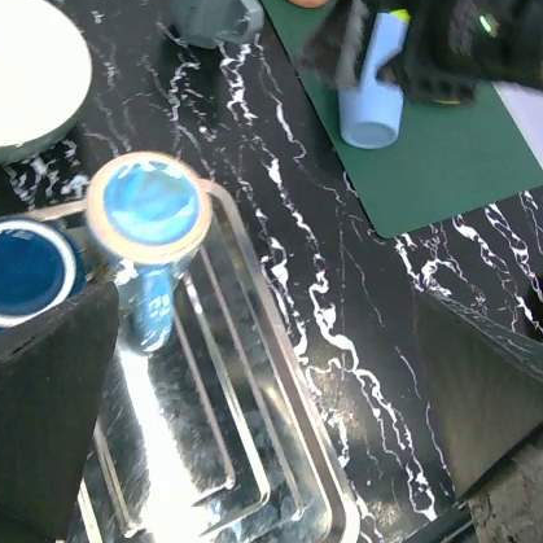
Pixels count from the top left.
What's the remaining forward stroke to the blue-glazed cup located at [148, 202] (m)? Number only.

0.153

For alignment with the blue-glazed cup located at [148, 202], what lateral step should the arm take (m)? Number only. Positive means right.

-0.084

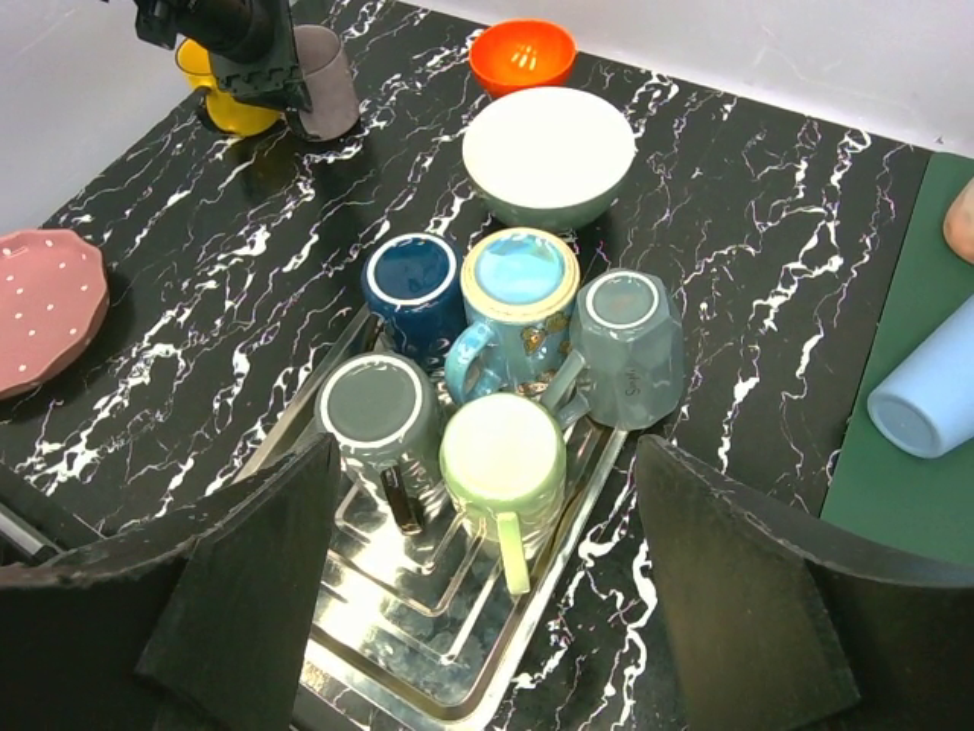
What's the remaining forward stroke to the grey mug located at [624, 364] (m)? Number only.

0.175

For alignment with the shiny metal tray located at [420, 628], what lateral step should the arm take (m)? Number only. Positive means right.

-0.049

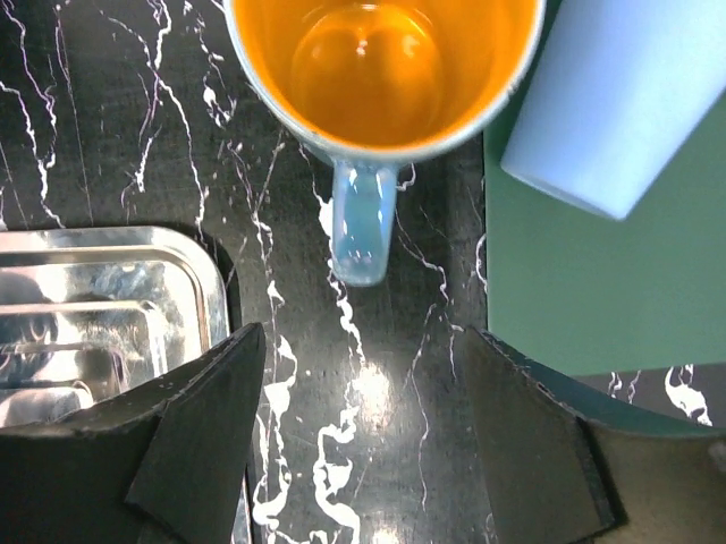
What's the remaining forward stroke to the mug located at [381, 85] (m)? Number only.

0.134

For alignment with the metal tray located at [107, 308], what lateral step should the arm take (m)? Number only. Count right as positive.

-0.139

